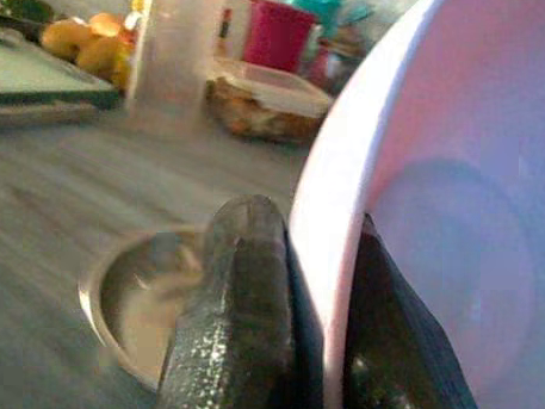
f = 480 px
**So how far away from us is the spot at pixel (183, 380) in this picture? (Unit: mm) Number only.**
55

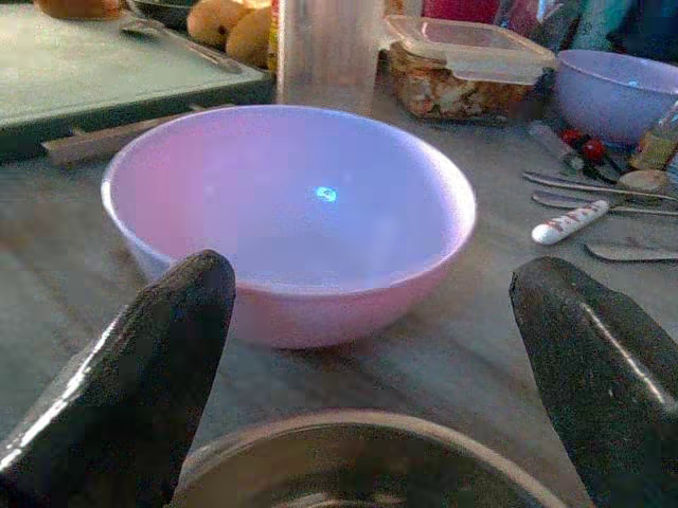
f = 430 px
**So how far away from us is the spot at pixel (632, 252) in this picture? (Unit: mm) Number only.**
251

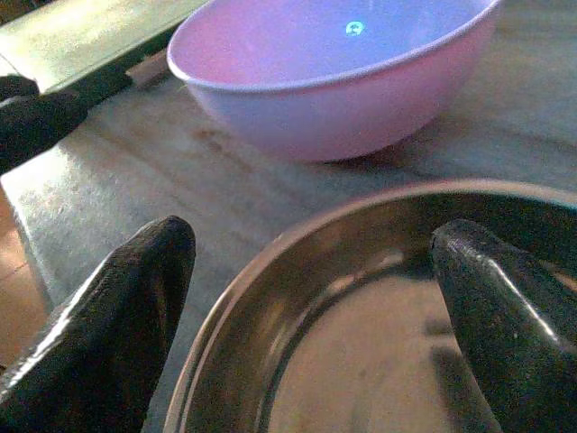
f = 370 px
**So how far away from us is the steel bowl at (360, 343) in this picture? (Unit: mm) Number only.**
115

